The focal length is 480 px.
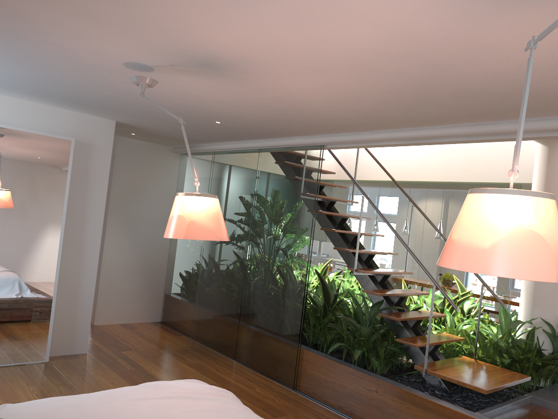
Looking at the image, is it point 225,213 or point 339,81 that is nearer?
point 339,81

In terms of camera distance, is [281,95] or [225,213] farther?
[225,213]

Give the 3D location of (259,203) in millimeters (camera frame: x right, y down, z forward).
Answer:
(-210, -66, 5104)

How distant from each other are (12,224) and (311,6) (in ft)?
11.7

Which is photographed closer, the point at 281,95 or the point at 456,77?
the point at 456,77

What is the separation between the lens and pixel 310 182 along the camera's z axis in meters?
4.55

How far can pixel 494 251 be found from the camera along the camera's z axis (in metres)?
1.27

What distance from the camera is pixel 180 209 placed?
2488 millimetres

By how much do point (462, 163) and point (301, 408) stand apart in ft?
11.7

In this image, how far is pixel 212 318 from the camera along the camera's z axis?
18.1ft

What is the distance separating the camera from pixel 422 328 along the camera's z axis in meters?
4.31

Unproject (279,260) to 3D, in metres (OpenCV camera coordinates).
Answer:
(0.01, 0.50, 4.77)

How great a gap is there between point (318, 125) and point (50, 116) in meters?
2.51

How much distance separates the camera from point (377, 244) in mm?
6933

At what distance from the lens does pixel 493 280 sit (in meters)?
5.64

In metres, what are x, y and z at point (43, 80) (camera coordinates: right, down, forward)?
(-1.70, -0.93, 3.49)

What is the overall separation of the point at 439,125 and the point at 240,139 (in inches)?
91.4

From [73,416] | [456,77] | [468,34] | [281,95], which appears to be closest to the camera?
[468,34]

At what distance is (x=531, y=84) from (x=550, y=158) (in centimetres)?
239

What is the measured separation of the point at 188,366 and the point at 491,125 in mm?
3504

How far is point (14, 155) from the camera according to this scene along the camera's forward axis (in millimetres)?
4217

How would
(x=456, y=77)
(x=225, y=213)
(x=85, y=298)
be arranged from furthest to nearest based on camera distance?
(x=225, y=213) → (x=85, y=298) → (x=456, y=77)

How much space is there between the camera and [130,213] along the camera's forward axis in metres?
6.15
